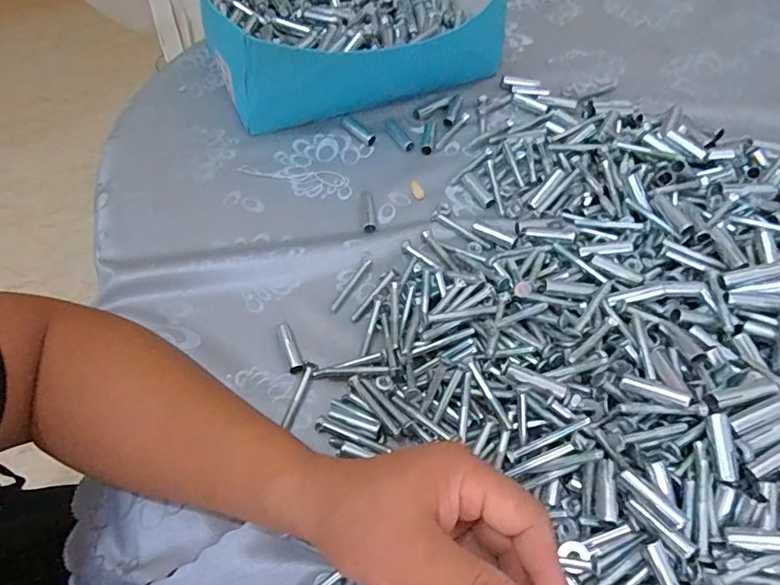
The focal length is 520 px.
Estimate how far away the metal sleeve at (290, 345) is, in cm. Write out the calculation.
Edge pixels: (281, 323), (299, 372)
Physical size ≈ 3.9 cm
Size in pixels = √((299 - 281)² + (372 - 323)²) = 52 px
Depth = focal length · physical size / size in pixels = 520 · 3.9 / 52 = 39.0 cm
